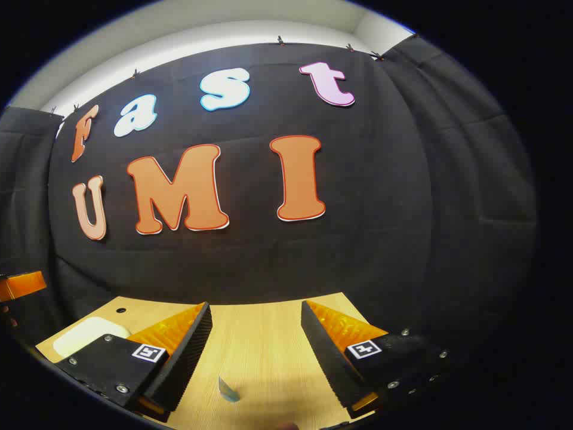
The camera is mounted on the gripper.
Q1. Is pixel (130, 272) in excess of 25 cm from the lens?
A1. Yes.

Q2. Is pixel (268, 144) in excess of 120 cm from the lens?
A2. No.

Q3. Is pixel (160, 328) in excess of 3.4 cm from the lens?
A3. Yes.

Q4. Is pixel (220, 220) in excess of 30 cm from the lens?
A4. Yes.

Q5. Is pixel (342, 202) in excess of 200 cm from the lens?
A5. No.

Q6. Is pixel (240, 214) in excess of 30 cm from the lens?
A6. Yes.

